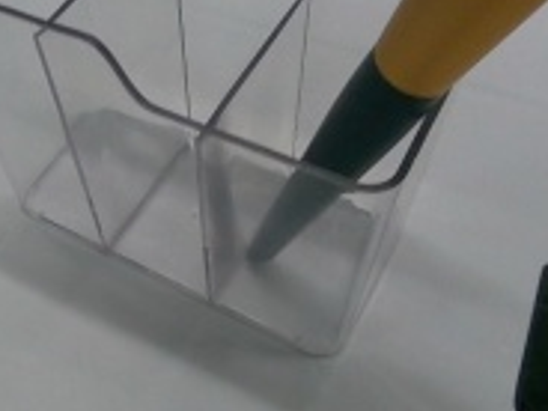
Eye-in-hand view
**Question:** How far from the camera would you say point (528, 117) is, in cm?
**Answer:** about 26.4 cm

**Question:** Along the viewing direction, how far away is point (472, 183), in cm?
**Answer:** about 24.5 cm

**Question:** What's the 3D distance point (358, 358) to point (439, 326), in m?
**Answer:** about 0.027 m

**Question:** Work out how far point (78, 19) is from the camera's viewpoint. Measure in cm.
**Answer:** about 15.7 cm

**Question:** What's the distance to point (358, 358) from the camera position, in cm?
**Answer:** about 20.4 cm

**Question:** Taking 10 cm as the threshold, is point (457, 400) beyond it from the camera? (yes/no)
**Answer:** yes

